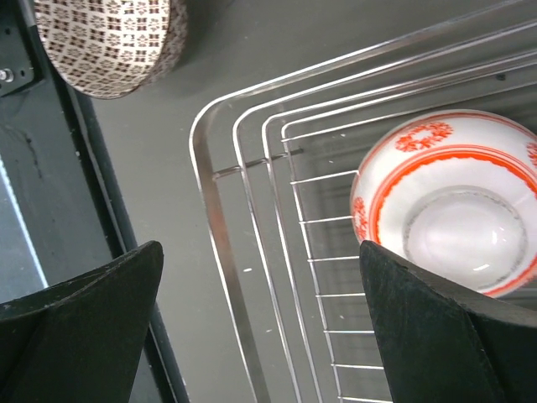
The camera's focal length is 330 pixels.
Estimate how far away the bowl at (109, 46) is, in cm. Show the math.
Real size ≈ 10.3 cm
Opposite edges: (44, 49), (182, 49)
Apparent size = 182 - 44 = 138 px
Distance = focal length × real size / apparent size = 330 × 10.3 / 138 = 24.6 cm
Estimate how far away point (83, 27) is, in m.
0.255
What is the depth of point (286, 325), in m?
0.297
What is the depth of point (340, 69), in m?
0.229
